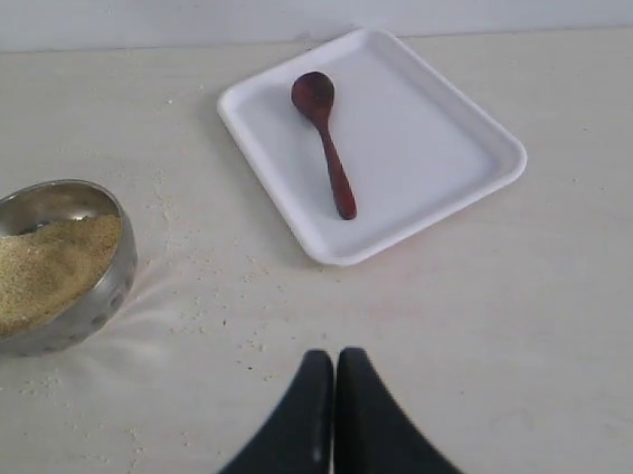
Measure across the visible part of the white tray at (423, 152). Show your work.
Actual size ≈ 19.5 cm
Opposite edges: (267, 189), (457, 89)
Size in the image = √((457 - 267)² + (189 - 89)²) = 215 px
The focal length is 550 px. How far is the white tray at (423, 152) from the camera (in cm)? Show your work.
Distance = focal length × actual size / size in the image = 550 × 19.5 / 215 = 49.9 cm
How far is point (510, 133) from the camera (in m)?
0.470
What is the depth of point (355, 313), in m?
0.387
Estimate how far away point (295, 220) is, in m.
0.438
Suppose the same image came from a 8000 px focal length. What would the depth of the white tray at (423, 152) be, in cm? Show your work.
Distance = focal length × actual size / size in the image = 8000 × 19.5 / 215 = 725.6 cm
